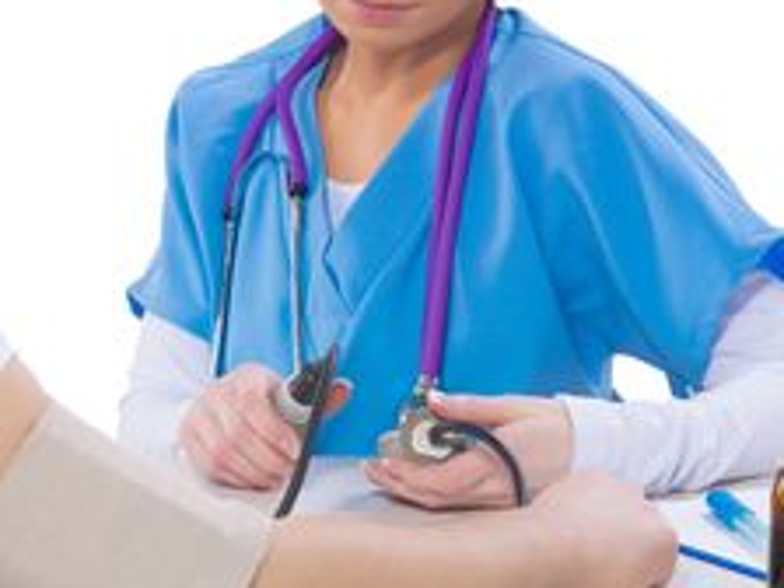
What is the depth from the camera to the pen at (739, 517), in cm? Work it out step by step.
Edge pixels: (704, 496), (767, 546)
True size across the line of sight ≈ 4.1 cm
Size in pixels = √((767 - 704)² + (546 - 496)²) = 80 px
Focal length ≈ 3650 px
Distance = focal length × true size / size in pixels = 3650 × 4.1 / 80 = 187.1 cm
